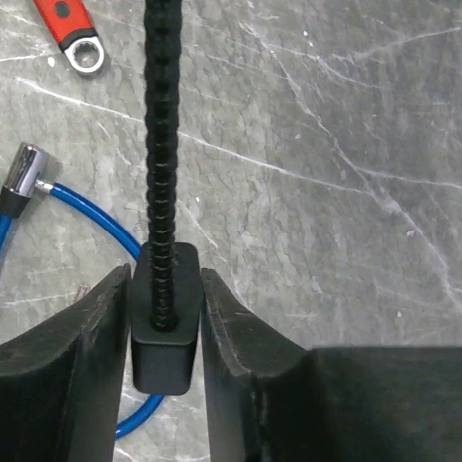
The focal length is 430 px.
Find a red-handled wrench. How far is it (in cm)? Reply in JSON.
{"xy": [73, 33], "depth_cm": 35.7}
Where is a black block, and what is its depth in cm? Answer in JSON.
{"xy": [161, 349], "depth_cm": 10.6}
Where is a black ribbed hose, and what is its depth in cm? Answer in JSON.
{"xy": [164, 135], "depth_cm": 8.3}
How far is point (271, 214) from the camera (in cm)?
39.0
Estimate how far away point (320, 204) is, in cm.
39.4
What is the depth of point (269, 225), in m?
0.390
